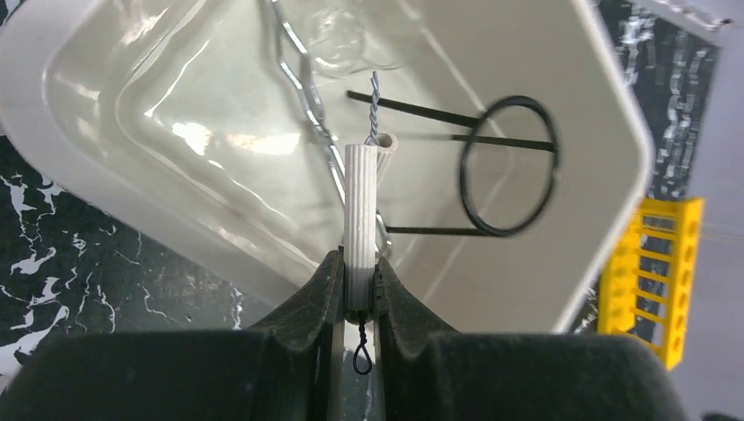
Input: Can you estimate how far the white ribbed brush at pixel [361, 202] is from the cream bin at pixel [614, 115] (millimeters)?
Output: roughly 204 mm
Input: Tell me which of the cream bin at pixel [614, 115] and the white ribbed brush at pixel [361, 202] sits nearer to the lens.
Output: The white ribbed brush is closer to the camera.
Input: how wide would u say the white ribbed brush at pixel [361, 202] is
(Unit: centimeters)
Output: 1.0 cm
